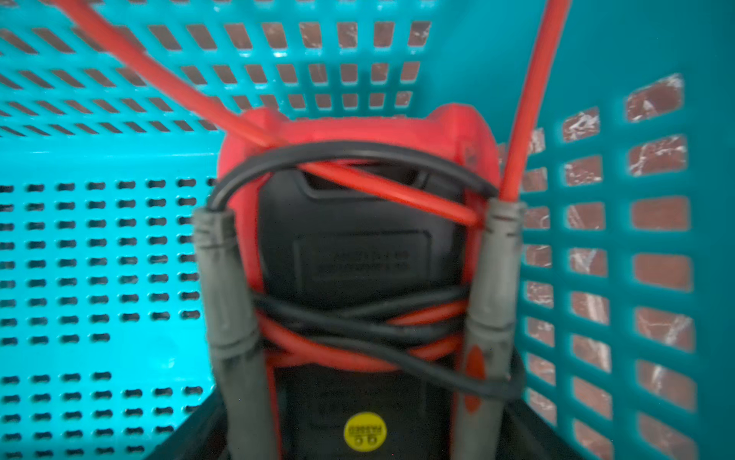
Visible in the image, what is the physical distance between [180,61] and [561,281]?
0.142 m

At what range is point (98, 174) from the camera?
131 millimetres

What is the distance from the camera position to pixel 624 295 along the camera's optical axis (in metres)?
0.071

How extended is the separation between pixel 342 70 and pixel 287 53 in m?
0.021

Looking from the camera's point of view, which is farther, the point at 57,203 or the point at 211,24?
the point at 57,203

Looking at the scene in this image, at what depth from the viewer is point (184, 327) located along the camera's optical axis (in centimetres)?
13.2

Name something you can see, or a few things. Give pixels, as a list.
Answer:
- multimeter (358, 259)

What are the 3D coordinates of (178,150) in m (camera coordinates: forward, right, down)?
(0.129, -0.091, -0.036)

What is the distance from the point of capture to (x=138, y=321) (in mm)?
132

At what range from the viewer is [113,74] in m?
0.087

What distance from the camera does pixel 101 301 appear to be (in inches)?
5.28

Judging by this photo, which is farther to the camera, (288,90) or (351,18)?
(288,90)

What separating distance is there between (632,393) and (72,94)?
0.665ft

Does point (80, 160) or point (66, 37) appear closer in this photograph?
point (66, 37)

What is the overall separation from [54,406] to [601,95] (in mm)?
257

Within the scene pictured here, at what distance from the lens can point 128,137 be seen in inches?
4.83

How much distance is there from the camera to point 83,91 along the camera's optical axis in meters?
0.094

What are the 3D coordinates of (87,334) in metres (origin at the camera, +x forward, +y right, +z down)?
(0.131, -0.140, 0.051)
